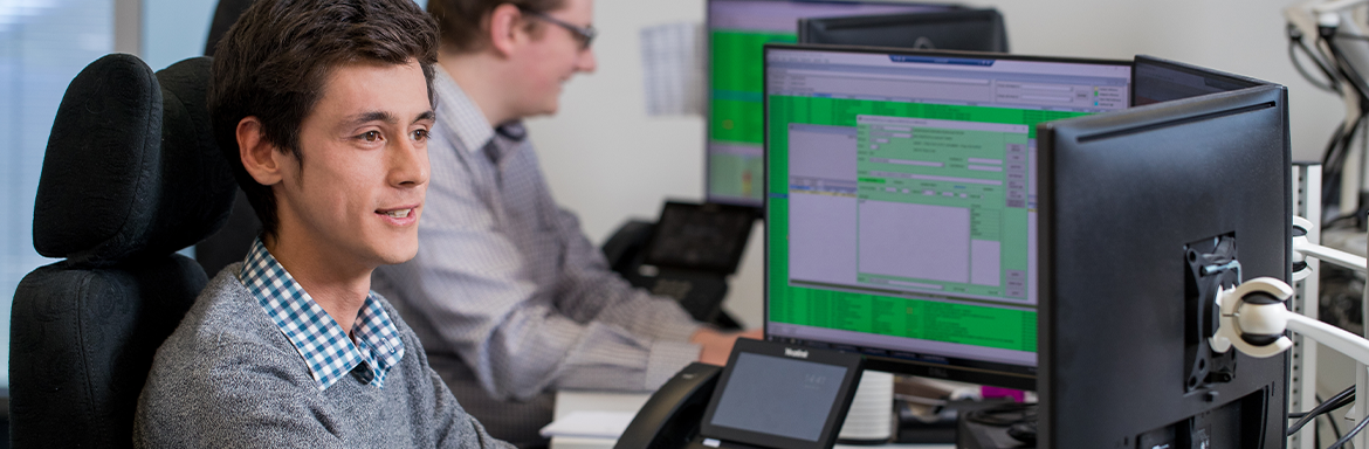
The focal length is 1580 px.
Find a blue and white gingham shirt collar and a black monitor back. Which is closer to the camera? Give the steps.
Blue and white gingham shirt collar: pixel (322, 325), depth ≈ 150.1 cm
Black monitor back: pixel (913, 30), depth ≈ 219.9 cm
Comparison: 150.1 < 219.9
Closer: blue and white gingham shirt collar
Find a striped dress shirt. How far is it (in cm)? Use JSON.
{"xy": [521, 274], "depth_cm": 227.1}
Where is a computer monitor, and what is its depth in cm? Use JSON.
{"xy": [913, 200], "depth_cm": 171.6}
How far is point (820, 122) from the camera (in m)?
1.74
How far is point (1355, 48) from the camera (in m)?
2.51
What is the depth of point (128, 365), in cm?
148.1
